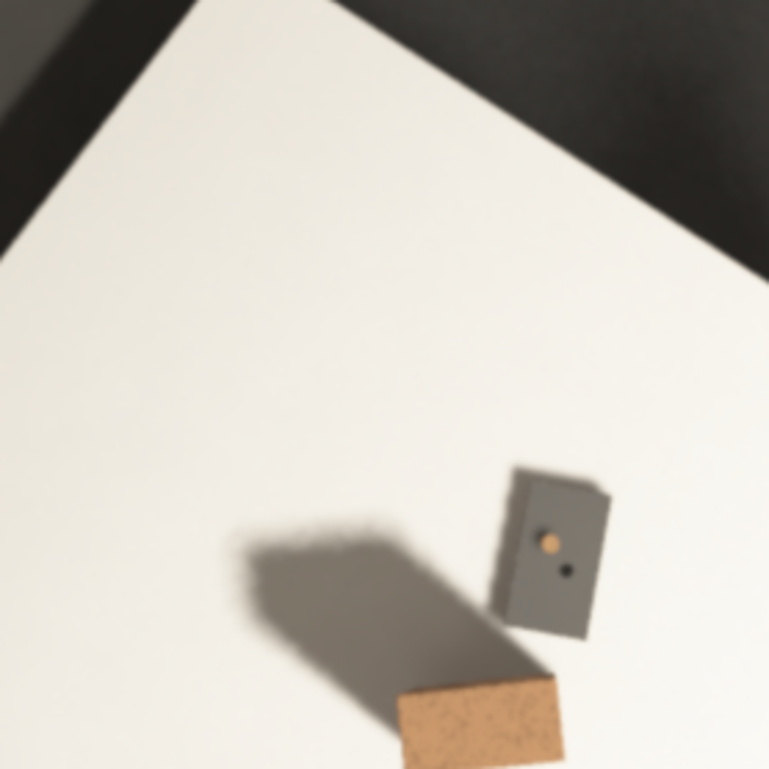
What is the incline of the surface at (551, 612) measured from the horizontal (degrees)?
About 0 degrees.
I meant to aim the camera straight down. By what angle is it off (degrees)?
About 10 degrees.
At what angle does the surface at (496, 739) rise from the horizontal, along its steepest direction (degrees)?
About 0 degrees.
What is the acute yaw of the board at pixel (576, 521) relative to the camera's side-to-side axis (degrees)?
About 78 degrees.
